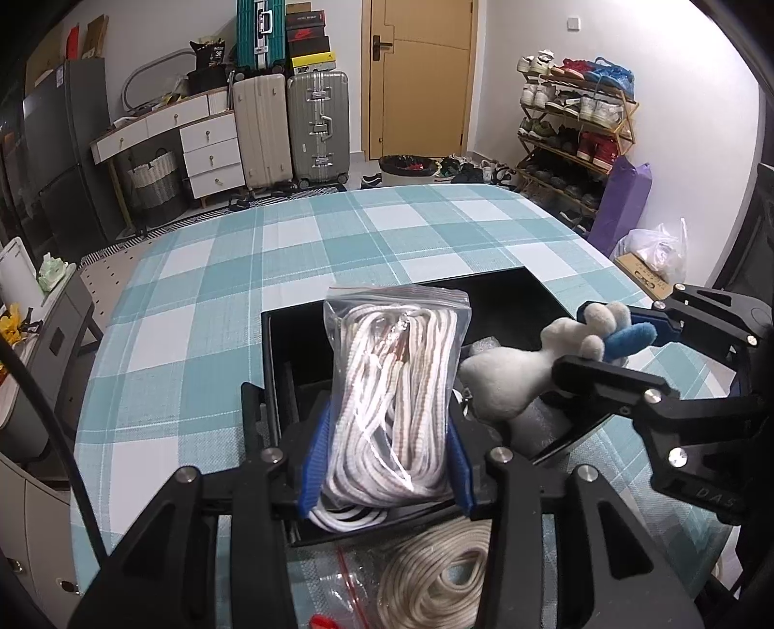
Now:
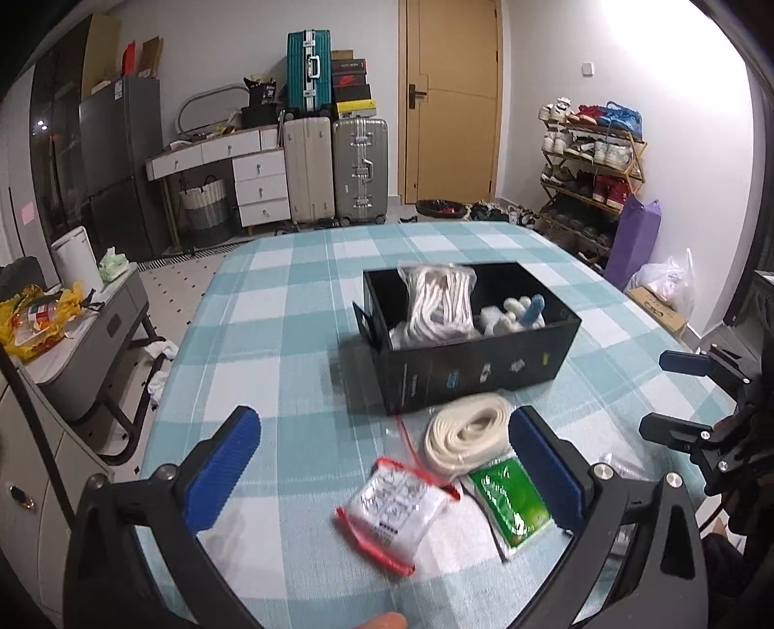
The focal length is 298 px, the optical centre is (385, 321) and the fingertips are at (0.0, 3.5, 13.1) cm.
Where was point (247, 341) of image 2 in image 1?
[143, 406]
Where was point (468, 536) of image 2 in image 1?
out of view
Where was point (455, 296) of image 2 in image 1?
[421, 385]
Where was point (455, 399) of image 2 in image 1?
[422, 529]
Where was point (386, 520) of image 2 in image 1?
out of view
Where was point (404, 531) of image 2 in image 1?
out of view
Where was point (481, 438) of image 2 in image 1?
[463, 601]
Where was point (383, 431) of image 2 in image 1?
[319, 574]
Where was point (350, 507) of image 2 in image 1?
out of view
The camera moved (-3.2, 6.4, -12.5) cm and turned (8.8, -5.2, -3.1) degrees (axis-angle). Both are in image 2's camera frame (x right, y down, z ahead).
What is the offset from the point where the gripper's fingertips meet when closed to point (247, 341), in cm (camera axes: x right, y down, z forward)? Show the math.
In image 1: (143, 406)
Lens distortion: too large to triangulate
Depth by eye ≈ 30.6 cm
Right of the camera ≈ -15.4 cm
Down from the camera ≈ 2.2 cm
From the fingertips = (right, down, depth) − fingertips = (-15.4, 2.2, 30.6) − (0.0, 3.5, 13.1) = (-15.4, -1.3, 17.5) cm
If I closed now, would that point be between the fingertips? no
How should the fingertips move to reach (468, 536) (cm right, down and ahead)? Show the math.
In image 1: out of view, so can't triangulate
Depth by eye ≈ 15.0 cm
Right of the camera ≈ 5.4 cm
Down from the camera ≈ 13.8 cm
From the fingertips = (right, down, depth) − fingertips = (5.4, 13.8, 15.0) − (0.0, 3.5, 13.1) = (5.4, 10.3, 1.9) cm
If I closed now, would that point be between the fingertips? no
